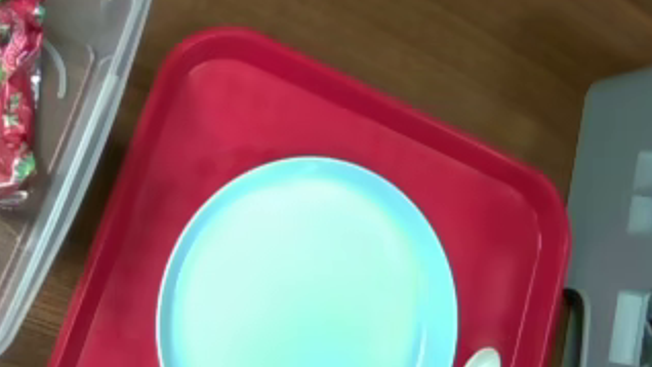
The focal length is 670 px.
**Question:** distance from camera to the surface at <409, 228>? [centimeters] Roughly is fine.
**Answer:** about 42 cm

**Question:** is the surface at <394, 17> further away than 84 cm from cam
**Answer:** no

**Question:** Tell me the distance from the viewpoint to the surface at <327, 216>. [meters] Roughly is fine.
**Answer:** about 0.40 m

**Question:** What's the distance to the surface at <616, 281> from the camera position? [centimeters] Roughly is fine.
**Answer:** about 44 cm

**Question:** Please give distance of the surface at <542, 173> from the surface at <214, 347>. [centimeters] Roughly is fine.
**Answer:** about 27 cm

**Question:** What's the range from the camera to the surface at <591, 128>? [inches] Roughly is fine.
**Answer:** about 20 in

